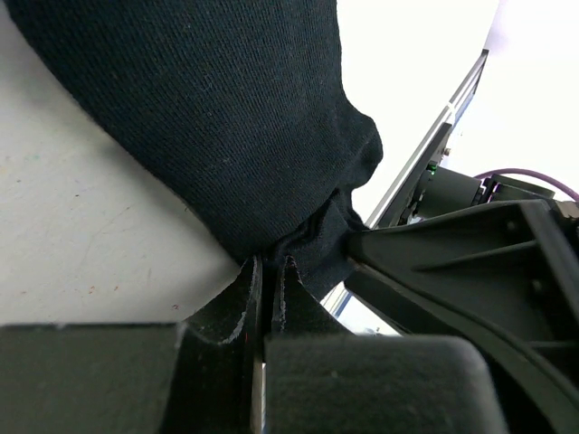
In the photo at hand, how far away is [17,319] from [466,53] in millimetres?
469

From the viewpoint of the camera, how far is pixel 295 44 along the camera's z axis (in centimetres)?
11.1

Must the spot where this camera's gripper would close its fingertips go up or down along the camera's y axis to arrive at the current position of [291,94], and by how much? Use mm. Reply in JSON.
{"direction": "up", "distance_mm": 60}

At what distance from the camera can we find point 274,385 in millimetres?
30

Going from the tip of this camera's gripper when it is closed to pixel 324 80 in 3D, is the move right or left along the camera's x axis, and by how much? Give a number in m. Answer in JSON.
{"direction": "right", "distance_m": 0.020}

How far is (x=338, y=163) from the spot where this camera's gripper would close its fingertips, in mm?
52

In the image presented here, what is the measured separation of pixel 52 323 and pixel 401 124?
263mm

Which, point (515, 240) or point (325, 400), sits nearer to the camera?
point (325, 400)

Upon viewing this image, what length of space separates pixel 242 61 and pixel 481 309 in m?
0.126

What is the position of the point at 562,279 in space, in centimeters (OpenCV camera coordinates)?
(9.9, 2.2, 12.7)

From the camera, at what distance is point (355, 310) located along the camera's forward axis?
0.398m

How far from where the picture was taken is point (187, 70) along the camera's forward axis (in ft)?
0.273

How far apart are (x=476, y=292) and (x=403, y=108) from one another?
166mm

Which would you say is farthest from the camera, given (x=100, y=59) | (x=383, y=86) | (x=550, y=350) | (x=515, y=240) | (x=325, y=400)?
(x=383, y=86)

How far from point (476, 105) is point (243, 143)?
62.5cm

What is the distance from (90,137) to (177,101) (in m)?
0.022

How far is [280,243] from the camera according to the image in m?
0.143

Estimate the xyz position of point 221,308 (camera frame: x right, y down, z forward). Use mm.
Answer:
(-16, 22, 87)

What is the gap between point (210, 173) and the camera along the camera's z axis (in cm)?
10.1

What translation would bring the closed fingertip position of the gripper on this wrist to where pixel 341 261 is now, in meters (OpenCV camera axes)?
(0.032, 0.003, 0.023)

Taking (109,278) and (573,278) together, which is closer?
(109,278)

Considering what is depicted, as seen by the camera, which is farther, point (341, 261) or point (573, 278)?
point (341, 261)

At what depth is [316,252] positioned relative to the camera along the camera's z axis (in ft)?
0.516

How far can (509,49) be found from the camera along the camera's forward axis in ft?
1.706

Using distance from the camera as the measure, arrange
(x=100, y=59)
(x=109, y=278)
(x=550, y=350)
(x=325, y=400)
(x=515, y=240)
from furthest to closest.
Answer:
(x=515, y=240) > (x=550, y=350) > (x=109, y=278) > (x=100, y=59) > (x=325, y=400)

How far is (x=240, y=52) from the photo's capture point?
94 mm

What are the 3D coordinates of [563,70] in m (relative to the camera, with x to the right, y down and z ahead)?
(0.392, -0.212, 0.499)
